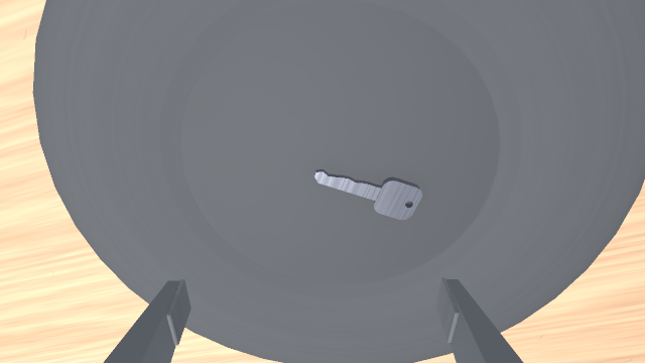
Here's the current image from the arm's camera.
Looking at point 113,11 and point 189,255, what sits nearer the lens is point 113,11.
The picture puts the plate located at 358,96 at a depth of 17.5 cm.
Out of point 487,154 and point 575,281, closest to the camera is point 487,154.
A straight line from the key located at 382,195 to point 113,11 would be 14.0 cm long.
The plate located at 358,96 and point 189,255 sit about 12.9 cm from each other.
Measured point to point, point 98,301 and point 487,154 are 25.5 cm apart.
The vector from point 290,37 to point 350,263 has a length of 12.8 cm.
